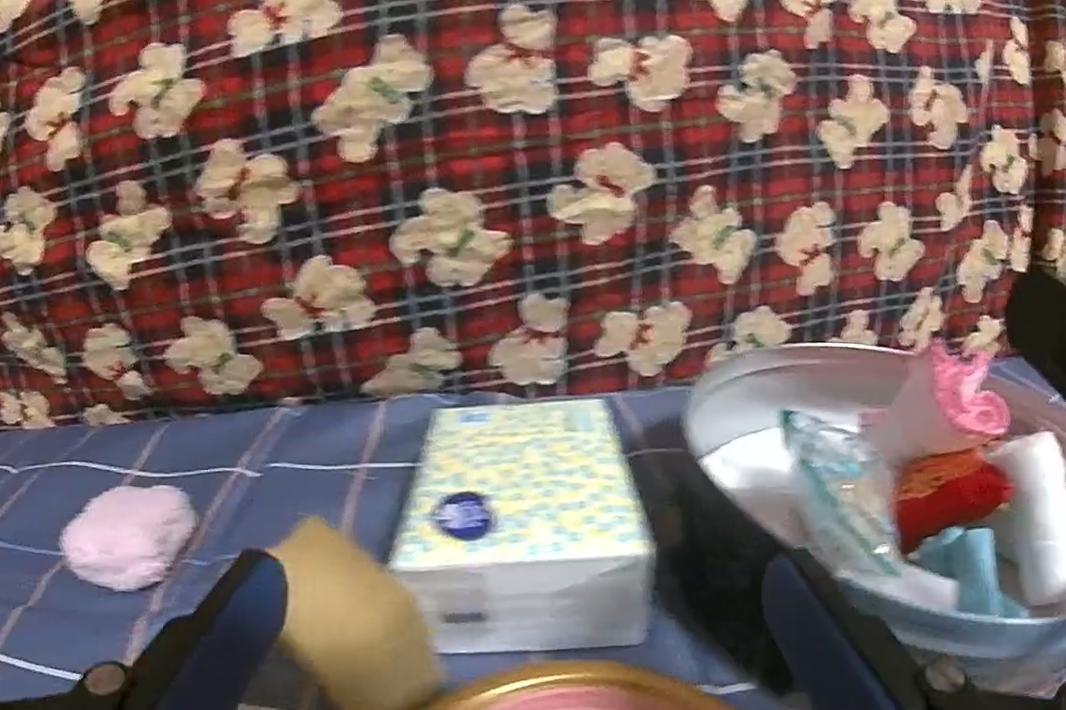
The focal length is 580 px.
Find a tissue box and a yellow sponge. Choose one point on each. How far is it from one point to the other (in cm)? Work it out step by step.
Tissue box: at (521, 547), depth ~ 19.6 cm
Yellow sponge: at (353, 628), depth ~ 15.5 cm
Difference across the image ~ 5.2 cm
Depth difference = 19.6 - 15.5 = 4.1 cm
Distance = sqrt(difference across the image**2 + depth difference**2) = sqrt(5.2**2 + 4.1**2) = 6.6 cm
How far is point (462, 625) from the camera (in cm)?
20.6
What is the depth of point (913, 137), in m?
0.394
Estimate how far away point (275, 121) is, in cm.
32.3
